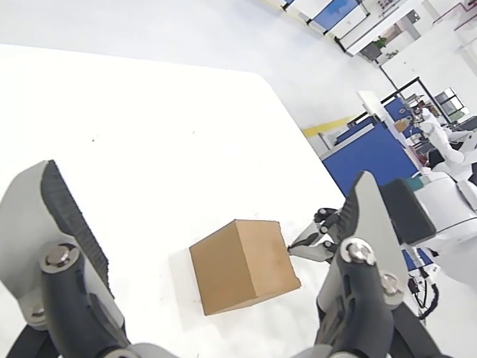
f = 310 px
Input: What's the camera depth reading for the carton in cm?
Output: 31.4 centimetres
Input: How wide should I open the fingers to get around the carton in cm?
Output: 10.9 centimetres
